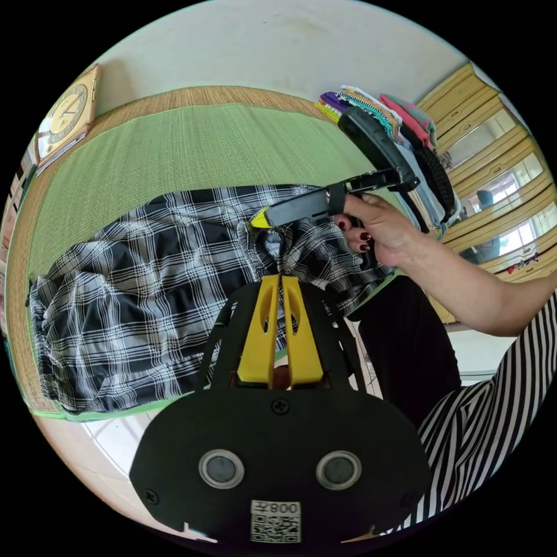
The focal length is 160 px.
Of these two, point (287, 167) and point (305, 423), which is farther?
point (287, 167)

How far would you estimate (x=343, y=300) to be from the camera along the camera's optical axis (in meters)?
0.290

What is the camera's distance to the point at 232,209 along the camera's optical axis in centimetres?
27.6

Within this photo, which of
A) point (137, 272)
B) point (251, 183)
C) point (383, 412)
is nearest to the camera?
point (383, 412)

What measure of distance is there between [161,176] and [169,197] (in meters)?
0.113

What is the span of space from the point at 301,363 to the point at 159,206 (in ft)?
1.019

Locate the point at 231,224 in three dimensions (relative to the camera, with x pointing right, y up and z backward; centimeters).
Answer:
(-8.8, 10.6, -27.0)

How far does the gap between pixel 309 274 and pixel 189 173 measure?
0.338m

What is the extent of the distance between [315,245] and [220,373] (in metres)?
0.294

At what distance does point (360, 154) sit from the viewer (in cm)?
56.3

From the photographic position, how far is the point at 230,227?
0.880 ft

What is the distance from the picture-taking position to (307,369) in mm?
65

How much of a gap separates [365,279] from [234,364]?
0.336 metres

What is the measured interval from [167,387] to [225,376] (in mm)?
203

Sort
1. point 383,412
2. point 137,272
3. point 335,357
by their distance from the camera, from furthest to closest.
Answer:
point 137,272 > point 335,357 > point 383,412

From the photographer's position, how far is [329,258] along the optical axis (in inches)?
12.47

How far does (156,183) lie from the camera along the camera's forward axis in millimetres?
244

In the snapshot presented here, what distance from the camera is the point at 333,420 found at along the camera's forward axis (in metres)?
0.042

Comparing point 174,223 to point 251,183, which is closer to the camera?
point 174,223

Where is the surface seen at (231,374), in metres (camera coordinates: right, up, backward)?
(-0.021, -0.038, -0.062)

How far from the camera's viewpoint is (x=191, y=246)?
0.786 feet

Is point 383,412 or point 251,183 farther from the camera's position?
point 251,183

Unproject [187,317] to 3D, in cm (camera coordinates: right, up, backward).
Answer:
(-13.5, -4.8, -20.8)
